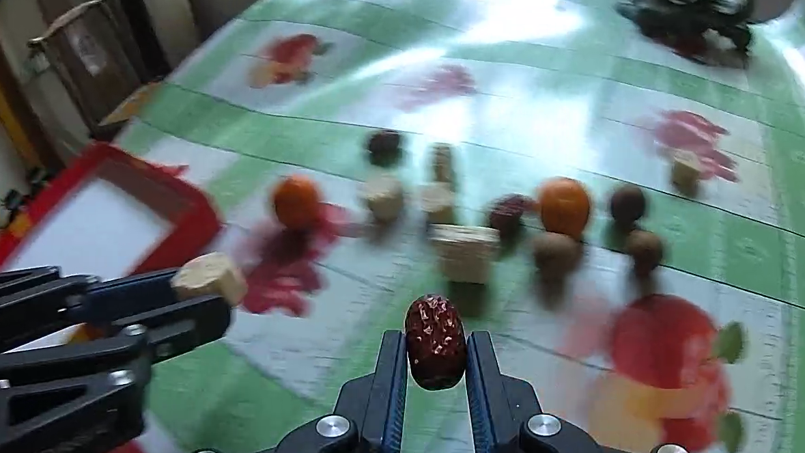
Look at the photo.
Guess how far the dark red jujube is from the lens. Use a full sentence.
The image puts the dark red jujube at a depth of 4.5 inches.

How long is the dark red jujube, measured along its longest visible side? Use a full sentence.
The longest side of the dark red jujube is approximately 1.1 inches.

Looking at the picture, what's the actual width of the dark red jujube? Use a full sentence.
Side to side, the width of the dark red jujube is about 0.7 inches.

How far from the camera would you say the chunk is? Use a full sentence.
In camera coordinates, the chunk has a depth of 6.0 inches.

